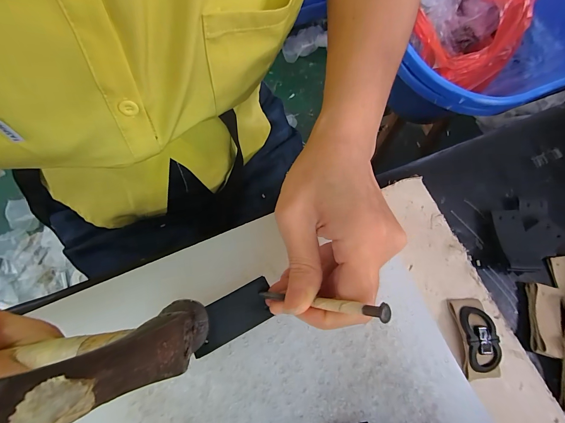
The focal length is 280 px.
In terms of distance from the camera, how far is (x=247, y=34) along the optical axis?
19.8 centimetres

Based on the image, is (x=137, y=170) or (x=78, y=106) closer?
(x=78, y=106)

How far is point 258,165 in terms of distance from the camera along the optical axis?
1.163 ft

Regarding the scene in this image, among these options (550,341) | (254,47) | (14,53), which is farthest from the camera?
(550,341)

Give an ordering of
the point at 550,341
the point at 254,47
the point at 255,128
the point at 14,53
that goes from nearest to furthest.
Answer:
1. the point at 14,53
2. the point at 254,47
3. the point at 550,341
4. the point at 255,128

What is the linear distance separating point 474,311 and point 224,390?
203 mm

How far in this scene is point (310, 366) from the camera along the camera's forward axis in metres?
0.189

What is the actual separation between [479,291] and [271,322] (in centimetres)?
18.4

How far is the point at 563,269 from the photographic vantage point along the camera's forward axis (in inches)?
10.84

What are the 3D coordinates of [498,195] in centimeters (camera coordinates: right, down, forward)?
(23.5, -1.7, 30.0)

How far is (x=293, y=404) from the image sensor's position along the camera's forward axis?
0.182m

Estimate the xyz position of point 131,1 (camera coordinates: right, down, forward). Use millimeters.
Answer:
(-85, -118, 155)

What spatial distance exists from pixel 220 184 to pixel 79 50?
189 mm

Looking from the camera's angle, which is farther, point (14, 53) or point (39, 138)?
point (39, 138)

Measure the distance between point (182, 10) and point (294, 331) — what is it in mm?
219

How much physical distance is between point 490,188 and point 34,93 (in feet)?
1.332

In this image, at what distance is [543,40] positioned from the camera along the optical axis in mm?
631

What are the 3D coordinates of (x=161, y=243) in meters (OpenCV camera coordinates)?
(-0.142, 0.037, 0.324)

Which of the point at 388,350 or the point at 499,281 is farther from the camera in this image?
the point at 499,281

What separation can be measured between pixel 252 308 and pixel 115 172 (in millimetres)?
202

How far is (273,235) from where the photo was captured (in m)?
0.206

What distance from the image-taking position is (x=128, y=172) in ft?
0.917

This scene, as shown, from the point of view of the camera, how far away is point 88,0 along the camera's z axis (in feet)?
0.495
